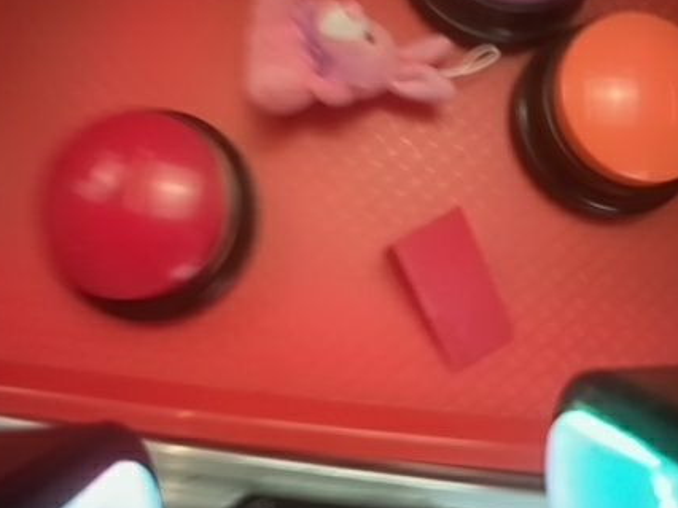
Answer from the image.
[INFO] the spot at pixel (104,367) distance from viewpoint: 21.7 cm
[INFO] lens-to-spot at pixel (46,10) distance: 23.8 cm
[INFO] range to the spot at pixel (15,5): 23.8 cm
